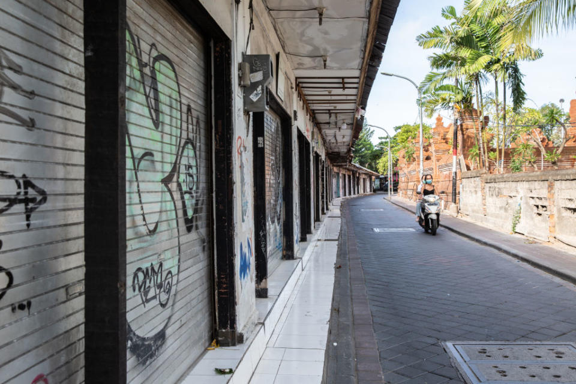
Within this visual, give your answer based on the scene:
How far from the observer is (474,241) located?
11.2m

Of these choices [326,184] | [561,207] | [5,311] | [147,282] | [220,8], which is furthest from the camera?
[326,184]

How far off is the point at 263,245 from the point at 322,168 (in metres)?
14.5

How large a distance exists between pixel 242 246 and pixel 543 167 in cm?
2517

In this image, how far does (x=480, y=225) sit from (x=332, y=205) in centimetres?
1413

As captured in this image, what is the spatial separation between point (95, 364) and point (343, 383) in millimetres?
2158

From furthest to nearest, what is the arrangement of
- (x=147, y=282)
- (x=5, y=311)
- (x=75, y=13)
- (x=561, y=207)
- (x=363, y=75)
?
(x=561, y=207) > (x=363, y=75) > (x=147, y=282) > (x=75, y=13) > (x=5, y=311)

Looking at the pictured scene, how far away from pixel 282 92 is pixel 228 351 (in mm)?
4181

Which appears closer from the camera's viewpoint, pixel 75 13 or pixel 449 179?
pixel 75 13

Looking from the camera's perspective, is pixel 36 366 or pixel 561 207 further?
pixel 561 207

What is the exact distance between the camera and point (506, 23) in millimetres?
9266

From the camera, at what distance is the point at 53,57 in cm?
161

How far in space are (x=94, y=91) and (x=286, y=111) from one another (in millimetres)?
5601

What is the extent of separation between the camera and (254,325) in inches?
145

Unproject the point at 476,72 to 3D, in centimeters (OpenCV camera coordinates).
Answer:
(768, -489, 1728)

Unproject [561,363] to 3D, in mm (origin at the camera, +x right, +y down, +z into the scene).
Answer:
(2224, 1399, 3445)

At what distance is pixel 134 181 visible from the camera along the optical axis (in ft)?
7.17

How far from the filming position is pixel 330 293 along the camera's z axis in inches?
222

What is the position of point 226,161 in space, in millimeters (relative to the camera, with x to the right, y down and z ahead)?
(-484, -238, 3328)

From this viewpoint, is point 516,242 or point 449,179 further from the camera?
point 449,179

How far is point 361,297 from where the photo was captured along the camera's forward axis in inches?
224

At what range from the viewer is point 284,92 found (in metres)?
6.52

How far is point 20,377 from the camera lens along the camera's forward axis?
1425 mm
